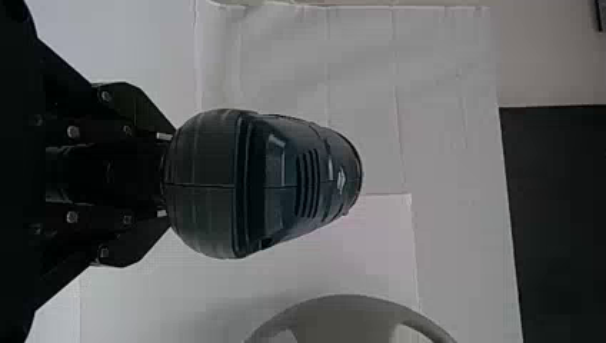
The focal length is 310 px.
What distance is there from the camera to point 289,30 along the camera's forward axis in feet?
3.352

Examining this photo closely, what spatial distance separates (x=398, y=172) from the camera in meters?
1.002

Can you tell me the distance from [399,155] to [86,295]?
35.04 inches

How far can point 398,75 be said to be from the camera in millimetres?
1037

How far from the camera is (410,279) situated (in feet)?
1.253

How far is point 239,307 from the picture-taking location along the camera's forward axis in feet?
1.199

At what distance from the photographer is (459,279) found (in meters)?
0.974

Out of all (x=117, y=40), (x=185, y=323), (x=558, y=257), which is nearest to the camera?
(x=185, y=323)

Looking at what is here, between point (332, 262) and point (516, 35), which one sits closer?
point (332, 262)

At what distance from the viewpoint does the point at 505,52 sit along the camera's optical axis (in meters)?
1.124

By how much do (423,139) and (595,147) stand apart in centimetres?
63.6

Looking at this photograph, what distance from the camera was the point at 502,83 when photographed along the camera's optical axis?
3.659 ft

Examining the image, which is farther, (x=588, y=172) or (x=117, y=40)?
(x=588, y=172)

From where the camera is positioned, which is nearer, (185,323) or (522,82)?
(185,323)

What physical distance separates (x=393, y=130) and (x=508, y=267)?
0.581 metres

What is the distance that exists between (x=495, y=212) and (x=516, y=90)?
46.4 cm

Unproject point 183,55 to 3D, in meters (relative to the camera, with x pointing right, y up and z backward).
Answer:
(-0.343, 0.343, -0.888)

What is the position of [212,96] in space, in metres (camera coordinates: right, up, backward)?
(-0.284, 0.244, -0.972)

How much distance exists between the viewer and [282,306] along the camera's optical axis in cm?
36.9

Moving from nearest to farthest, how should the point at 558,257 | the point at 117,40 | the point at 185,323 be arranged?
the point at 185,323
the point at 117,40
the point at 558,257

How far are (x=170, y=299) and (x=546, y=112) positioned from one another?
4.271ft

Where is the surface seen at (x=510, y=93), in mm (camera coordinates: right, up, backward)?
(760, 291, -1113)

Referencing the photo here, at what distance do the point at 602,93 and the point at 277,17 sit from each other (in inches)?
47.39
